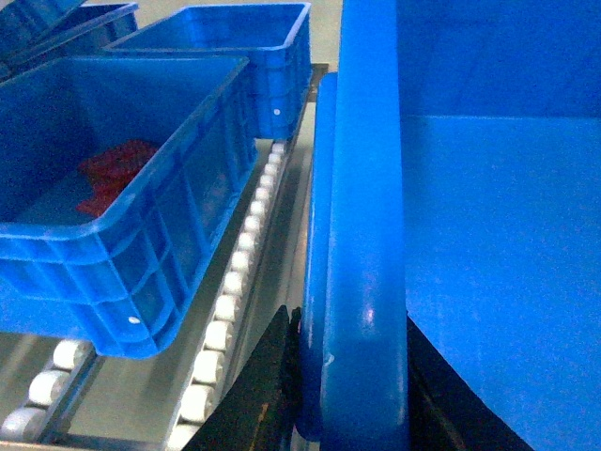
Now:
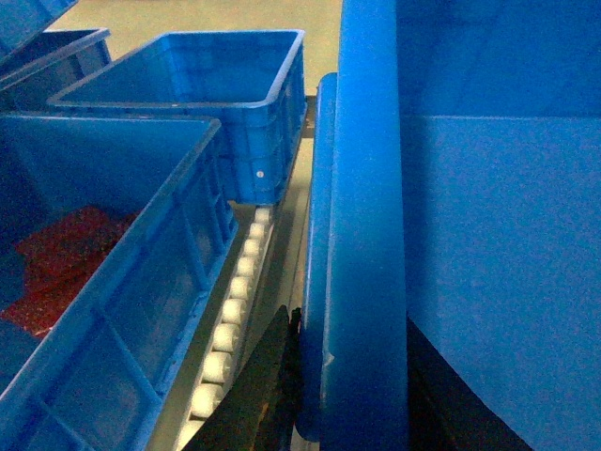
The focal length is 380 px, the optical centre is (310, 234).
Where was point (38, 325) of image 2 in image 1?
hidden
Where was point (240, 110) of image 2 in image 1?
[263, 53]
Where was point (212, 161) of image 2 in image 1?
[242, 88]
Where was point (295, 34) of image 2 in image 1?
[302, 6]
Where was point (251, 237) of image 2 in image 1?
[269, 163]
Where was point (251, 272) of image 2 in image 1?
[270, 185]
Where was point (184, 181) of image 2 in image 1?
[224, 95]
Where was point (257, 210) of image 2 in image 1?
[274, 145]
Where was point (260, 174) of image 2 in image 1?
[277, 112]
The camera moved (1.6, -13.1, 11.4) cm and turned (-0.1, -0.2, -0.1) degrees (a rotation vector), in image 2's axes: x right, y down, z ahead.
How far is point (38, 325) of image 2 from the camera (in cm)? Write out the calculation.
In image 1: hidden, so can't triangulate
Depth ≈ 41.0 cm
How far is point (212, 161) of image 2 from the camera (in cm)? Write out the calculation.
In image 1: (242, 88)
Lens distortion: small
Corrected for the turn = (242, 88) rotated by (0.1, 0.2, 0.1) degrees = (244, 87)
Shift in y = 87 − 161 = -74 px
Pixels from centre = 87 − 234 = -147 px
Depth = (focal length × move down − pixels from centre × move ahead) / shift = (380 × (-13.1) − (-147) × 11.4) / (-74) = (-4978 − (-1675.8)) / (-74) = -3302.2 / (-74) = 44.6 cm
